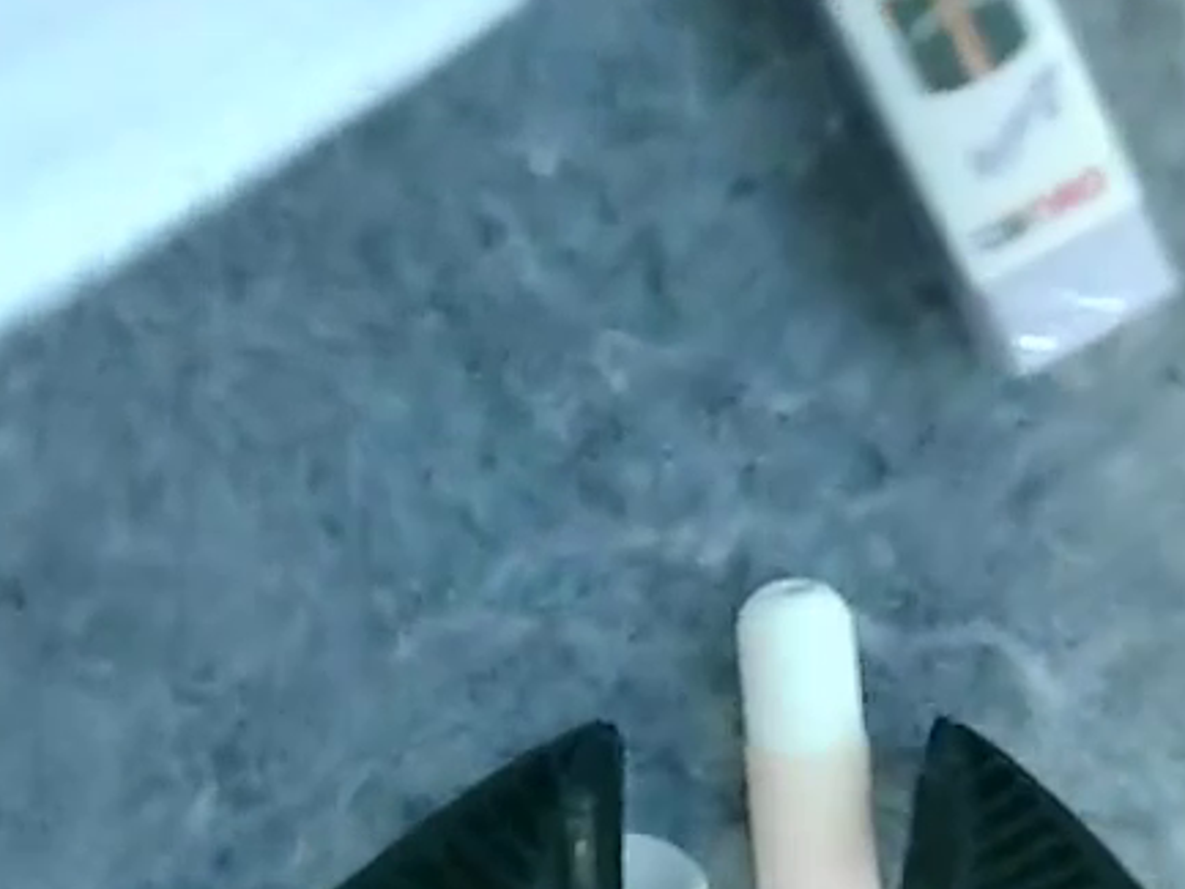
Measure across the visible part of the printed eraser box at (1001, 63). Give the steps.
Actual span ≈ 1.6 cm
Endpoints: (881, 124), (1069, 29)
Span in the image = √((1069 - 881)² + (124 - 29)²) = 211 px
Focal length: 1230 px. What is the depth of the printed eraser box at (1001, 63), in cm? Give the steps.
Distance from the camera = focal length × actual span / span in the image = 1230 × 1.6 / 211 = 9.3 cm
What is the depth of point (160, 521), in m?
0.119
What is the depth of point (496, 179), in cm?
11.3
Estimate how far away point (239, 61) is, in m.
0.109
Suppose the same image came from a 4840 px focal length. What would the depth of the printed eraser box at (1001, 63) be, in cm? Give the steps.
Distance from the camera = focal length × actual span / span in the image = 4840 × 1.6 / 211 = 36.7 cm
